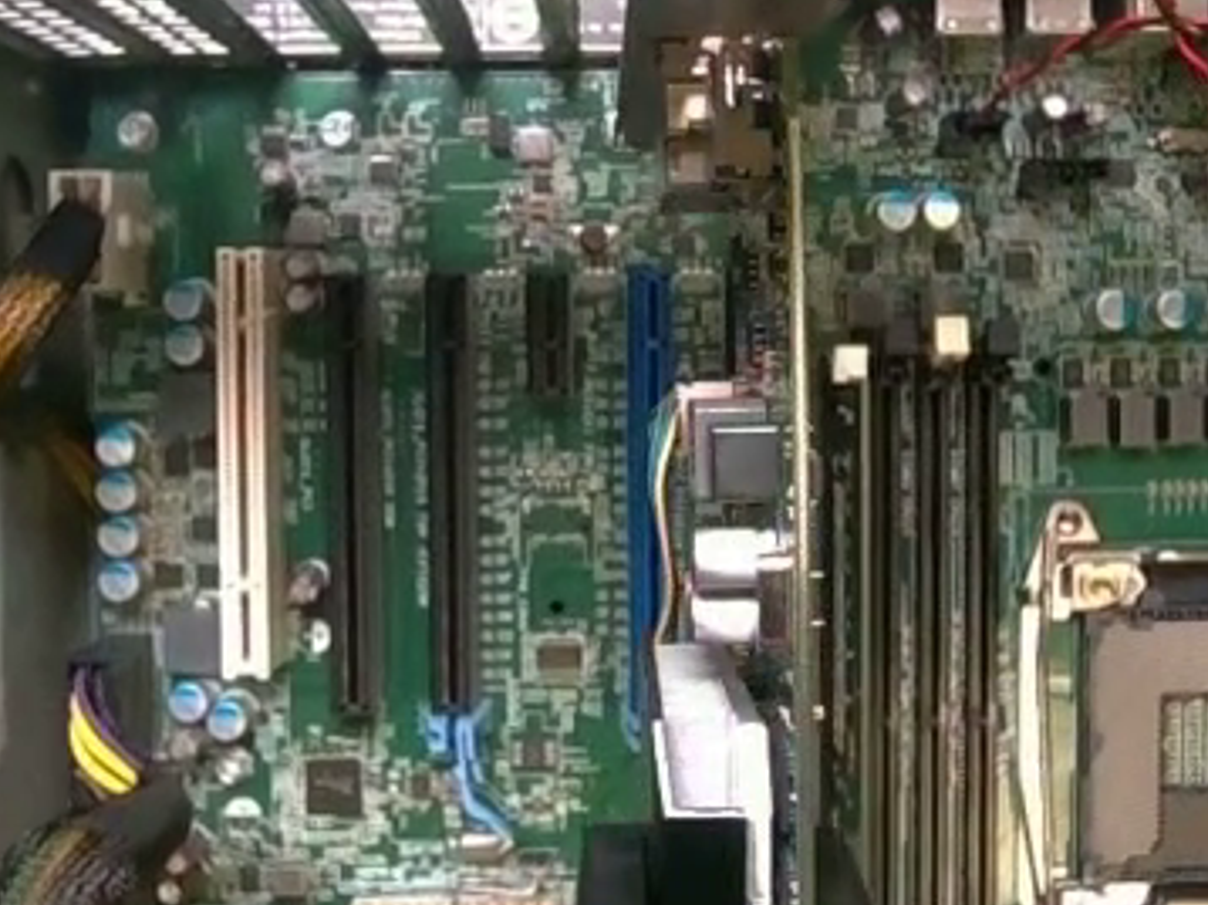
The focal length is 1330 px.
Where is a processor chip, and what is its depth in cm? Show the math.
Location: (1196, 707)
Edge pixels: (1199, 609), (1199, 879)
Size in the image = 879 − 609 = 270 px
True size ≈ 5.7 cm
Depth = focal length × true size ÷ size in the image = 1330 × 5.7 ÷ 270 = 28.1 cm
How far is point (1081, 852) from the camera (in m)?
0.278
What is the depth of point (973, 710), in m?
0.276
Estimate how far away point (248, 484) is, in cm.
26.6
